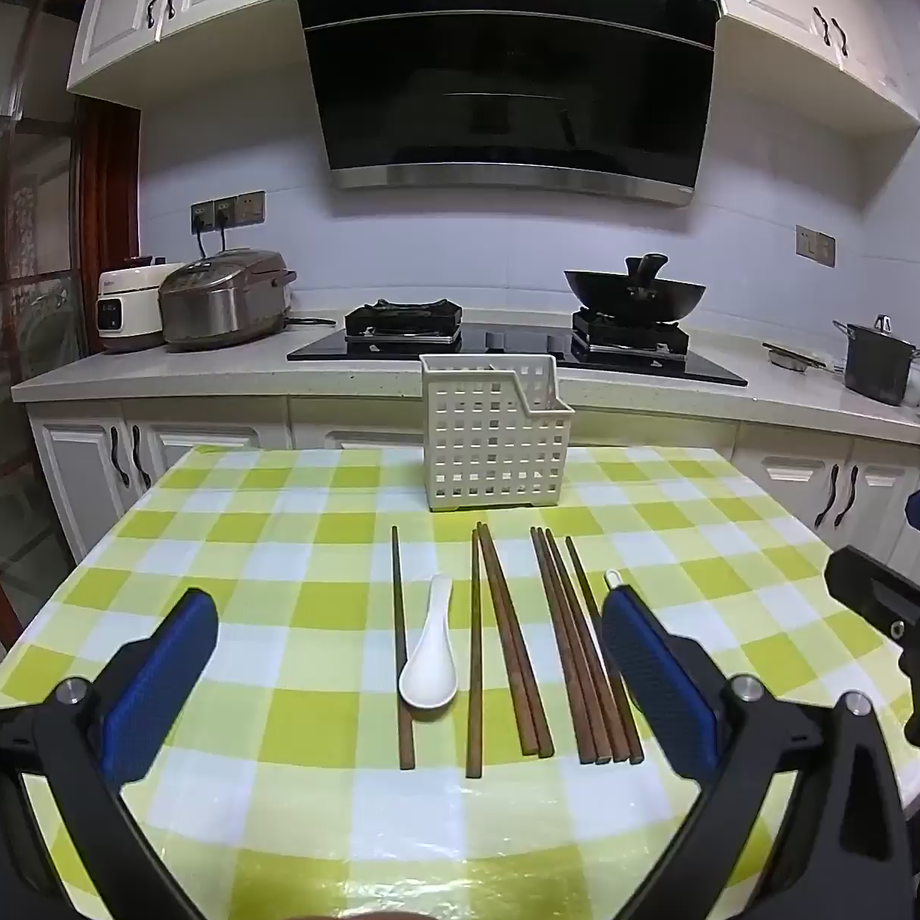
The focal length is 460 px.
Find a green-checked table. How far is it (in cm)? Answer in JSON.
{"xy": [276, 568], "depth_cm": 38.7}
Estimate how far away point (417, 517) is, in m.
0.469
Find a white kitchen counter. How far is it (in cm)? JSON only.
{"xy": [149, 373], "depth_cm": 75.1}
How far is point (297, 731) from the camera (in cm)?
23.7
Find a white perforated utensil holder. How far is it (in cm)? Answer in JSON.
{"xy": [492, 438], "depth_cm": 44.8}
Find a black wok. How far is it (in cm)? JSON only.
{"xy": [634, 291], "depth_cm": 71.5}
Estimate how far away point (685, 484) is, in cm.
51.9
